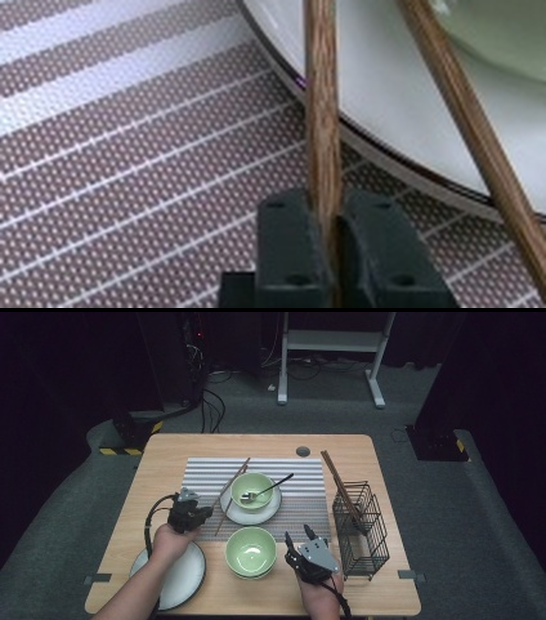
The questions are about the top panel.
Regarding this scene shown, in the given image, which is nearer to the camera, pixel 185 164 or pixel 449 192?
pixel 449 192

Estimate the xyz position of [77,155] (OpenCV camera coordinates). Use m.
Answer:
(-0.050, 0.001, 0.155)

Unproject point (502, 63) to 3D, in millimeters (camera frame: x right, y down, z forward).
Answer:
(59, -23, 159)

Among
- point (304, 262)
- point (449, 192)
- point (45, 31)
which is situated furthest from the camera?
point (45, 31)

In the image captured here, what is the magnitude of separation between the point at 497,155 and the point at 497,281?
4.2cm

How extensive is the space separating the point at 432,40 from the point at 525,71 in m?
0.036

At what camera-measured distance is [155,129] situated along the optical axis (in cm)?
16.2

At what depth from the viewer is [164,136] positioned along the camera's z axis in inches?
6.34

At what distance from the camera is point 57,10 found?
181 millimetres

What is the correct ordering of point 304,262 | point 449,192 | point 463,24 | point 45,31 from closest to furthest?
point 304,262 → point 449,192 → point 463,24 → point 45,31

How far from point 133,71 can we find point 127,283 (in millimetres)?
63

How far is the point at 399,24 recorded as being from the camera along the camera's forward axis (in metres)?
0.185

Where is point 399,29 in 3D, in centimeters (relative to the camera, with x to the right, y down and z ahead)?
(3.7, -3.6, 18.4)

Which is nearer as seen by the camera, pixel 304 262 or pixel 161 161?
pixel 304 262

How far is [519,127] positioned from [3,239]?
0.443ft

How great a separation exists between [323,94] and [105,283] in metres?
0.073

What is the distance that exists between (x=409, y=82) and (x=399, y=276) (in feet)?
0.376

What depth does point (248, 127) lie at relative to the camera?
165mm

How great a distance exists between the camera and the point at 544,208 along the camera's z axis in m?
0.146

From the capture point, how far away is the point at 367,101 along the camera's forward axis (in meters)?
0.165

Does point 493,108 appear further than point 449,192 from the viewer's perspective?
Yes

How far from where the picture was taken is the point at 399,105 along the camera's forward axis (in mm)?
168

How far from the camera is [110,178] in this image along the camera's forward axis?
15.3cm
